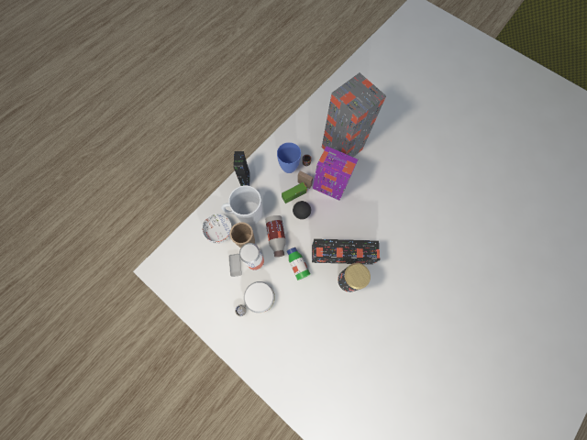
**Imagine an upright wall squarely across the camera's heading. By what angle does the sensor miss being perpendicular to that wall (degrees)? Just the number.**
17

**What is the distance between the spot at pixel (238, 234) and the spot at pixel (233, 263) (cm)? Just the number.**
9

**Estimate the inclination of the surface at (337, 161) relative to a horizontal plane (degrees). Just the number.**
0

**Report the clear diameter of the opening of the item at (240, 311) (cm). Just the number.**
3

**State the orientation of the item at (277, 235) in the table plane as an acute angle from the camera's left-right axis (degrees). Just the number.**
80

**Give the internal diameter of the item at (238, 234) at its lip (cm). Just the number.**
5

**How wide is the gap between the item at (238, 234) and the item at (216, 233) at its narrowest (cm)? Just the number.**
2

